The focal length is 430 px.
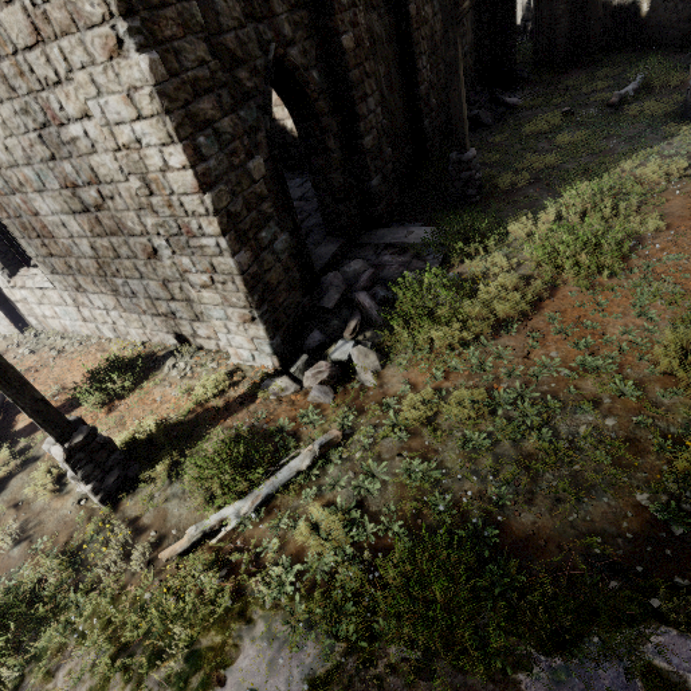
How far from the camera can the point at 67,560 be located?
237 inches

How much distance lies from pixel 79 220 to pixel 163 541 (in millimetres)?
5855

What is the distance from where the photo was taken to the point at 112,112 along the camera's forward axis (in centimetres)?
532

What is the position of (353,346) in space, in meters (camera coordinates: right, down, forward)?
(0.14, 0.01, 7.20)

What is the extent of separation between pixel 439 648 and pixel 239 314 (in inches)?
207

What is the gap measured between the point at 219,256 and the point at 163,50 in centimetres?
265

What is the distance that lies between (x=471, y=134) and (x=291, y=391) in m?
13.2

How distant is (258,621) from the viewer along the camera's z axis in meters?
4.77

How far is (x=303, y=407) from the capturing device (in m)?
6.93

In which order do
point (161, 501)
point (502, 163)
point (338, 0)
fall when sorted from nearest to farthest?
1. point (161, 501)
2. point (338, 0)
3. point (502, 163)

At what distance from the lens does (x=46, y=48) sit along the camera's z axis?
5.41 m

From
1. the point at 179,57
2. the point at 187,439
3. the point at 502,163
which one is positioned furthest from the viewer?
the point at 502,163

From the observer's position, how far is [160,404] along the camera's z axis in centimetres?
806

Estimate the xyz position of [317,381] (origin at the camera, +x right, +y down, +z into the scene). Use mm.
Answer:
(-444, 555, 6825)

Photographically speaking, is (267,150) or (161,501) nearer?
(161,501)

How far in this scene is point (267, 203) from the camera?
682 centimetres

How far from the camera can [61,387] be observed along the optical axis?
9.57 meters

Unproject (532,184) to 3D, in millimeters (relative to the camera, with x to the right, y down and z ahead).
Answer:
(4752, -4121, 10731)

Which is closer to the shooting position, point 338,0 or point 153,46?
point 153,46

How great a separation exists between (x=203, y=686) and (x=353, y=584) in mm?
1733

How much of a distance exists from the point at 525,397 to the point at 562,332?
1.45 meters

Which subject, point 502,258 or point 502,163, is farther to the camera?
point 502,163

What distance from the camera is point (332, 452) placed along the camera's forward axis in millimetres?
6056
